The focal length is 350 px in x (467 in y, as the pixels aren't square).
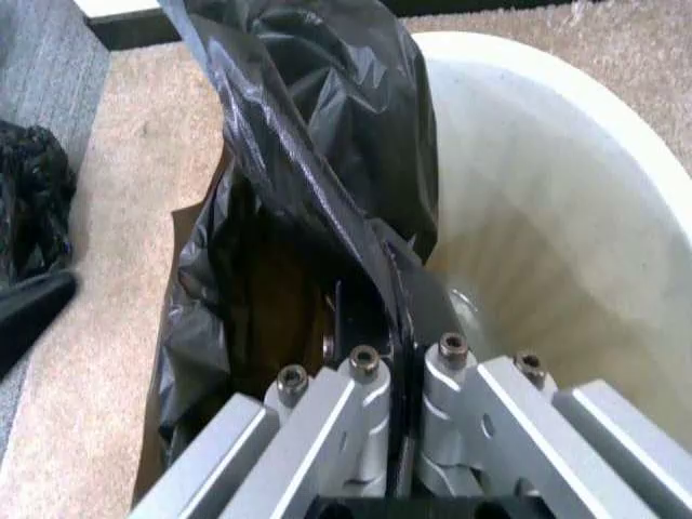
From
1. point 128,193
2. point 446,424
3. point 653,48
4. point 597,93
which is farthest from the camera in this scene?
point 128,193

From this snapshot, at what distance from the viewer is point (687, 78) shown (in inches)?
16.25

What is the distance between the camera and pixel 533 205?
0.750 ft

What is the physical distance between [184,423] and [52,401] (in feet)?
1.625

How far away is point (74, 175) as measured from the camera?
597 millimetres

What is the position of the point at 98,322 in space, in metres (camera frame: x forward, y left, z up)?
(0.524, 0.368, -0.070)

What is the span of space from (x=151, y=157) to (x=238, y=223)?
1.550ft

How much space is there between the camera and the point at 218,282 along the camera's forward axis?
0.195 m

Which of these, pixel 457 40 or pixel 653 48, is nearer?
pixel 457 40

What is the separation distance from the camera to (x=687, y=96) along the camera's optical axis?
408 millimetres

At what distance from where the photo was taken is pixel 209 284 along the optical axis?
0.192m

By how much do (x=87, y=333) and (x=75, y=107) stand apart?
345 mm

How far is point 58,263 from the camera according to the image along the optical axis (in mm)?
534

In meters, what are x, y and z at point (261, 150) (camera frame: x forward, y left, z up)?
(0.109, 0.025, 0.026)

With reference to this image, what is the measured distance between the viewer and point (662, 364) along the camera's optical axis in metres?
0.174

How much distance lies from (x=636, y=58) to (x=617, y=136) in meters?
0.391

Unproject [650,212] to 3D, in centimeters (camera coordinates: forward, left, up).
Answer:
(16.0, -14.3, 1.7)

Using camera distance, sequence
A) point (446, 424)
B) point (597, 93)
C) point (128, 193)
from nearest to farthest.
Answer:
point (446, 424), point (597, 93), point (128, 193)

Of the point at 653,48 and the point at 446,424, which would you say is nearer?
the point at 446,424

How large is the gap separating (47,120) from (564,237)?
85.0cm

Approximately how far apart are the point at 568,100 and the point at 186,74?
1.998 feet

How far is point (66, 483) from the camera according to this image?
18.49 inches

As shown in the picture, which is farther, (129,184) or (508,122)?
(129,184)
